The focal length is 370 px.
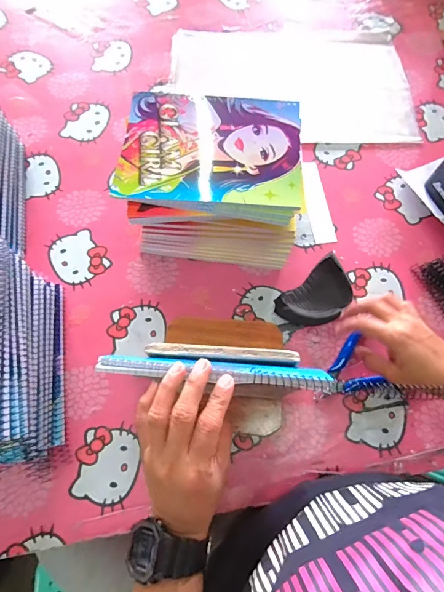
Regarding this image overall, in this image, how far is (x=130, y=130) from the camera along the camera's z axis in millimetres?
423

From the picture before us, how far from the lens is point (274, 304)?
0.486 meters

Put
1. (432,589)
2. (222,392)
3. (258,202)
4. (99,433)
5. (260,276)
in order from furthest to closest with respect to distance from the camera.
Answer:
(260,276), (99,433), (258,202), (222,392), (432,589)

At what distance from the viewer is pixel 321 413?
1.446 feet

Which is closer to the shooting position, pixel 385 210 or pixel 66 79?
pixel 385 210

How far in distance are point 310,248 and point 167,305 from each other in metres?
0.215

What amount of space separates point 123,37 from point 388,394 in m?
0.737

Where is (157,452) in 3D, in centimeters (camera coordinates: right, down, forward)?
(-4.9, 11.8, 27.9)

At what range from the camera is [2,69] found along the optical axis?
639 mm

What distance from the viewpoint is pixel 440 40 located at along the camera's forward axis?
0.671 metres

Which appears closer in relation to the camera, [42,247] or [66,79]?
[42,247]

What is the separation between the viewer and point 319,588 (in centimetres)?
21.1

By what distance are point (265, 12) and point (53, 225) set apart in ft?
1.837

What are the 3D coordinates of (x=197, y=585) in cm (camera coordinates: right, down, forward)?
(-1.9, 22.5, 28.6)

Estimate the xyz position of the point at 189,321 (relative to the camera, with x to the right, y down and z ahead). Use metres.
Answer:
(-0.043, 0.033, 0.477)

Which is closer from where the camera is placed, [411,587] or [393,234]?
[411,587]

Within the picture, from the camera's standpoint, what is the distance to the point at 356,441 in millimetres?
432

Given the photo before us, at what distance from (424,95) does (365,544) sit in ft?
2.241

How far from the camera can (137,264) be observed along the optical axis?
1.666 feet

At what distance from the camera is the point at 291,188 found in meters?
0.397

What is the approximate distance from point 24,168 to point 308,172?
1.412 feet

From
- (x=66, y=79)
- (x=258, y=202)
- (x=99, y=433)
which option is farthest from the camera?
(x=66, y=79)

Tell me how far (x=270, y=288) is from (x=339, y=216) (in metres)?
0.156
